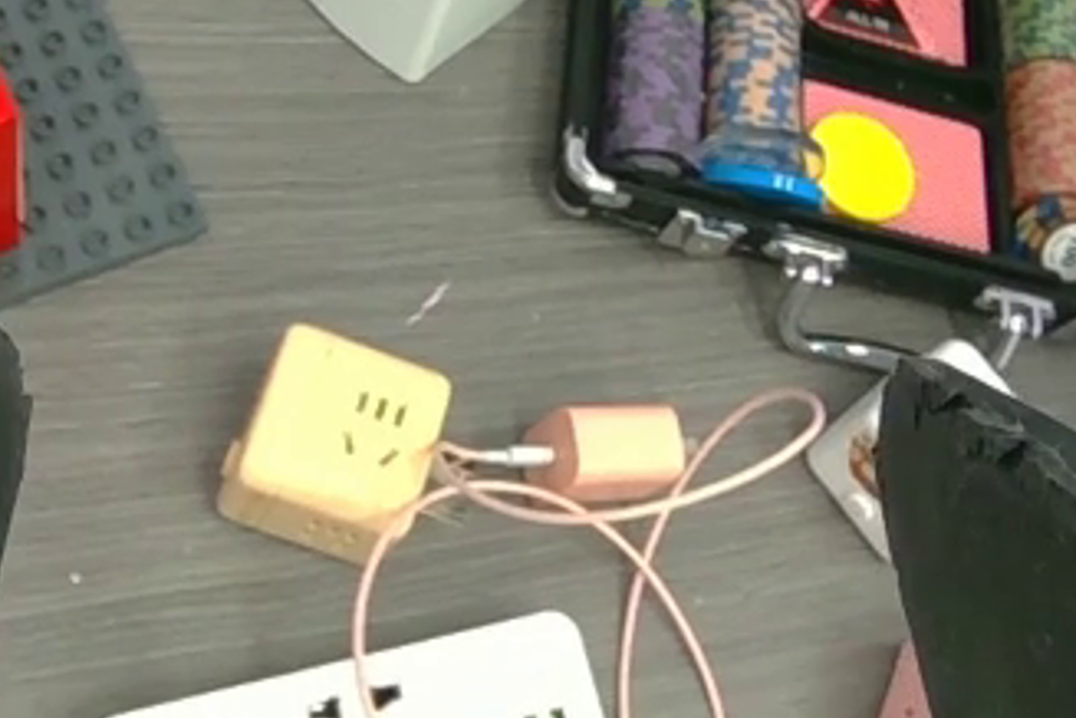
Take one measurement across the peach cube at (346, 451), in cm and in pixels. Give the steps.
Real size ≈ 5.9 cm
Edges: (251, 415), (426, 481)
Size in pixels = √((426 - 251)² + (481 - 415)²) = 187 px
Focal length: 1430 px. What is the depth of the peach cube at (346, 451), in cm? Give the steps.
Distance = focal length · real size / size in pixels = 1430 · 5.9 / 187 = 45.1 cm
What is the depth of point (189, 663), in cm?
45.7
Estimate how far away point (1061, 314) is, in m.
0.583
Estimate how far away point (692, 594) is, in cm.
51.8
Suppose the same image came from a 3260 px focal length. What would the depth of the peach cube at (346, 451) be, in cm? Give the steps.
Distance = focal length · real size / size in pixels = 3260 · 5.9 / 187 = 102.9 cm
